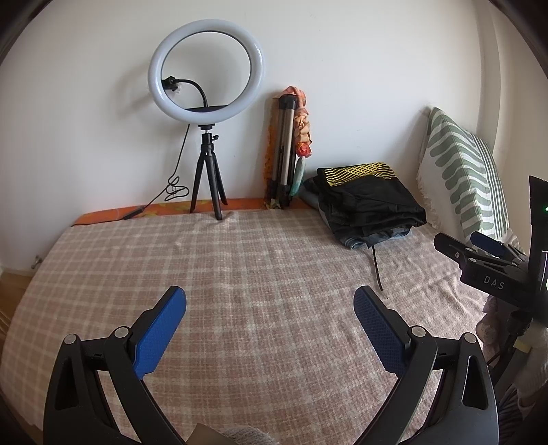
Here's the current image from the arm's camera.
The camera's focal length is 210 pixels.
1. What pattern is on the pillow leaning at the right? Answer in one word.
Striped
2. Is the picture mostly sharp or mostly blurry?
mostly sharp
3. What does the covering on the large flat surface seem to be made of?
It seems to be made of woven fabric.
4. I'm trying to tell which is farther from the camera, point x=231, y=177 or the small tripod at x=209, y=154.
point x=231, y=177
